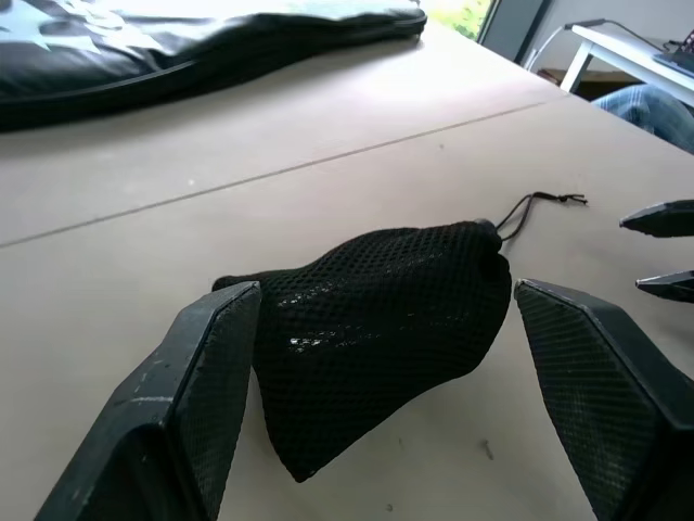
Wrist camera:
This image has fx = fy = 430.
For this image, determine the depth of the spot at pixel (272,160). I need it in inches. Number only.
11.5
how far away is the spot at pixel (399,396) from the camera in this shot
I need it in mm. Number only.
152
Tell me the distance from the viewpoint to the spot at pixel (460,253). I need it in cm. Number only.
15.9
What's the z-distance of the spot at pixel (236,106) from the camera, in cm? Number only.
32.9
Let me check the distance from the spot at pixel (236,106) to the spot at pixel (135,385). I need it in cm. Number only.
30.4
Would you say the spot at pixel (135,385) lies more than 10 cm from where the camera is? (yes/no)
no
